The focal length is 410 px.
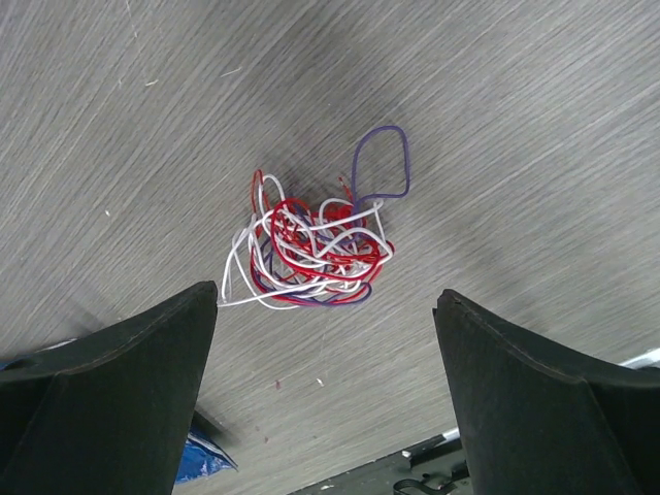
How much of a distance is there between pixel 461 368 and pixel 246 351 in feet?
0.718

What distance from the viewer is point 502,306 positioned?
256mm

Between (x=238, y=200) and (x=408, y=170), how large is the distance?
10.4cm

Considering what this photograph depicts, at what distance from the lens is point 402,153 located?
22.0 centimetres

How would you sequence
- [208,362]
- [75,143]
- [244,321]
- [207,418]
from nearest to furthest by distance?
[75,143]
[244,321]
[208,362]
[207,418]

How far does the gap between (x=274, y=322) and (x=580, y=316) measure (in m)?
0.201

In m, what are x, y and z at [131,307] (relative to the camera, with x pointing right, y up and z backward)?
(-0.152, -0.046, -0.305)

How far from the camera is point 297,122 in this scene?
22.1 centimetres

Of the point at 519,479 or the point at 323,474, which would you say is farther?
the point at 323,474

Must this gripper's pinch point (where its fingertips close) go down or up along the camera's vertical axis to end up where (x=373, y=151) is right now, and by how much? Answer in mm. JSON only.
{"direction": "up", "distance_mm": 71}

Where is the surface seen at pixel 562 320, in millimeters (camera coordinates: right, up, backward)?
(147, -46, -254)

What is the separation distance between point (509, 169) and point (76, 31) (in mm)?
244

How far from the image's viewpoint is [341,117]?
0.216m

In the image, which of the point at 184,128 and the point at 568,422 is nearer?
the point at 568,422

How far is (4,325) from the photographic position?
0.336m

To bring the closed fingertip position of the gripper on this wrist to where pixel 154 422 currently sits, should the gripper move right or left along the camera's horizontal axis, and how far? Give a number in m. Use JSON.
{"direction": "left", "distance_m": 0.041}

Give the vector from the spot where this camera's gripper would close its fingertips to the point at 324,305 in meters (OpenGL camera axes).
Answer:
(-0.002, -0.021, -0.118)

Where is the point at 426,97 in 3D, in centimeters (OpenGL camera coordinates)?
(4.8, 7.6, -20.5)

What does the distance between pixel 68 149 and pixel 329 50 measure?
0.570 feet

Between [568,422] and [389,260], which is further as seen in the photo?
[389,260]

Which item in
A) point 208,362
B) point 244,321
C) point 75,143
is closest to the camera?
point 75,143

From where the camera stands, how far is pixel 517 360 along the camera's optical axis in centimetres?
8.5

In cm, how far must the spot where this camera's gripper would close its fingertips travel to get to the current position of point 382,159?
10.4

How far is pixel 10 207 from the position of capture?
277 mm

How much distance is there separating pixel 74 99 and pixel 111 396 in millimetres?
219

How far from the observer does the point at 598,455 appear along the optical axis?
0.061 meters

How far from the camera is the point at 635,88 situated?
18.9 centimetres
